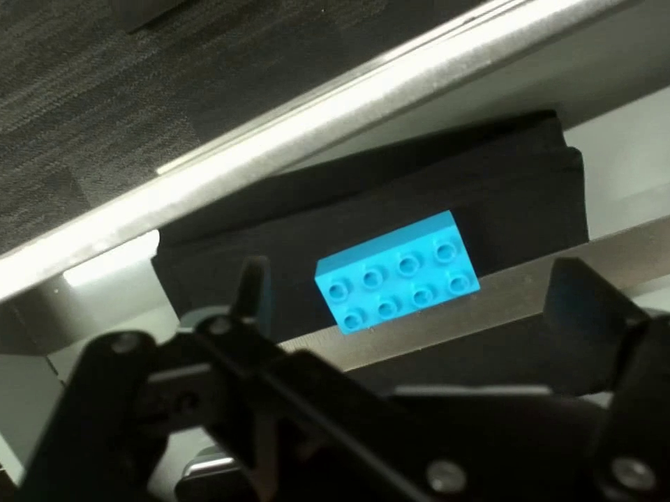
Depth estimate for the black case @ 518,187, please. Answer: Looks like 24.6 cm.
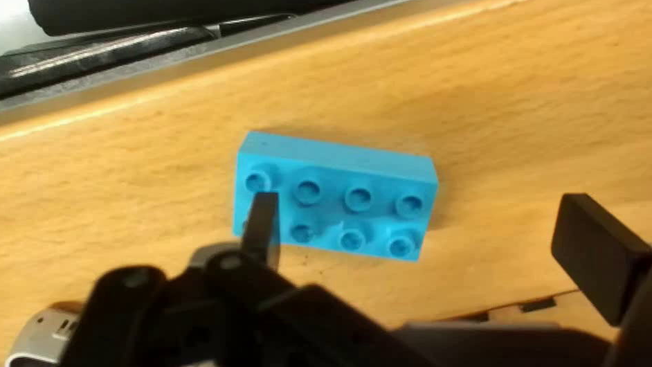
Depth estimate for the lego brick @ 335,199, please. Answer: Looks like 18.0 cm.
